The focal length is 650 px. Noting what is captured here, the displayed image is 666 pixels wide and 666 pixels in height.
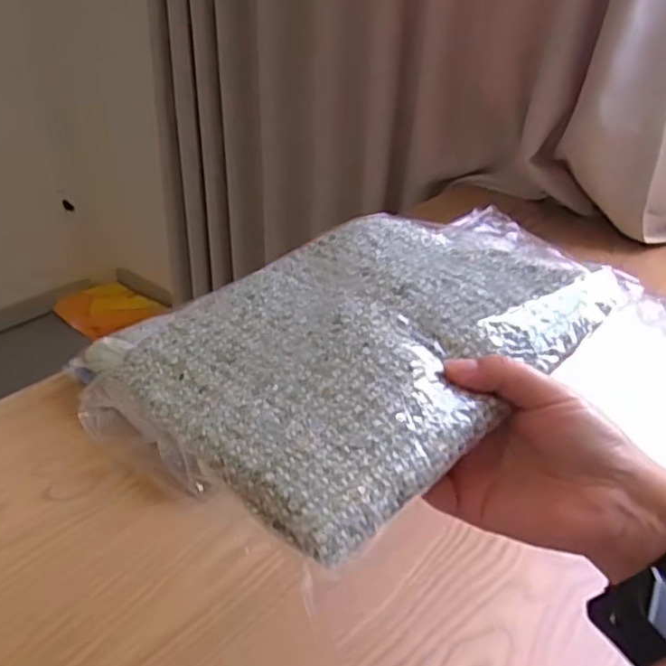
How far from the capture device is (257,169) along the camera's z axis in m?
1.459

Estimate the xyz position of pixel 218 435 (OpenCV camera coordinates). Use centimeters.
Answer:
(-5.3, 4.7, 29.5)

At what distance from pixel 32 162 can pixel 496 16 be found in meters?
1.697

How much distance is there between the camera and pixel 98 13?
2055 mm

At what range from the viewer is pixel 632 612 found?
9.96 inches

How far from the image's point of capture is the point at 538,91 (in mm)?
1017

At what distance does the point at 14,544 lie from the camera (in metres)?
0.496

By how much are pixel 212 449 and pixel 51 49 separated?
2168 millimetres

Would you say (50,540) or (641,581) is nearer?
(641,581)

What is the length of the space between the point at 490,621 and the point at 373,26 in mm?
1022

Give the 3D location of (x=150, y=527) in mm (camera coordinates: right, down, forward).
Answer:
(-147, 156, 512)

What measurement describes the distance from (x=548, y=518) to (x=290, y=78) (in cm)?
118.4

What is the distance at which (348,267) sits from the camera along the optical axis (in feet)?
1.295

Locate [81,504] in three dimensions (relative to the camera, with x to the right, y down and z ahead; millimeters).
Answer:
(-210, 143, 530)

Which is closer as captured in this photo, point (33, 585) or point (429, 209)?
point (33, 585)

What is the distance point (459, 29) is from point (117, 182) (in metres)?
1.557

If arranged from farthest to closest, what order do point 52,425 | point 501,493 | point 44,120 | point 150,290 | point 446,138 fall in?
point 150,290 > point 44,120 > point 446,138 > point 52,425 > point 501,493

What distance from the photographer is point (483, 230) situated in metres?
0.888

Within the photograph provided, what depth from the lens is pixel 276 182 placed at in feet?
4.747

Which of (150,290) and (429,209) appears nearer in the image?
(429,209)

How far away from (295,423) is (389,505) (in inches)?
2.21

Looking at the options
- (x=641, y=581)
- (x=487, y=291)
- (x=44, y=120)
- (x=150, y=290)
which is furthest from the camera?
(x=150, y=290)

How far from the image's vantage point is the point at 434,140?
120.3cm
